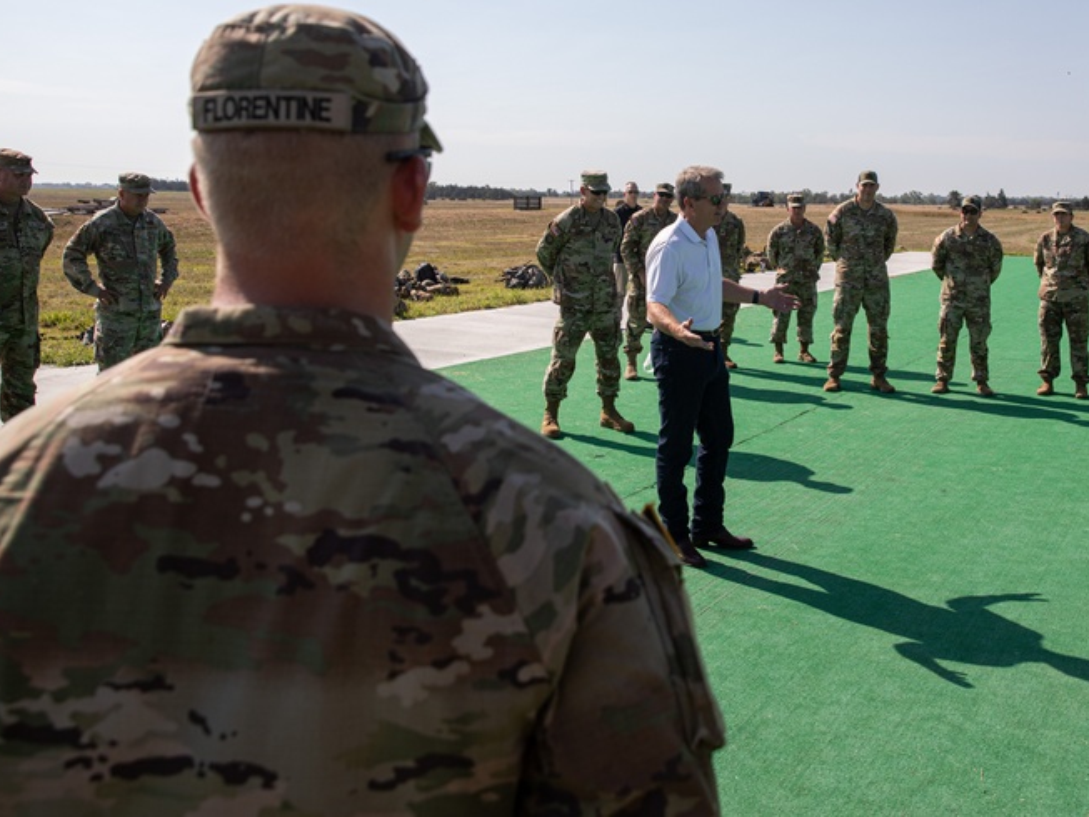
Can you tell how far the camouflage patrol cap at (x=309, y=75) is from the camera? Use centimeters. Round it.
That's 104 cm.
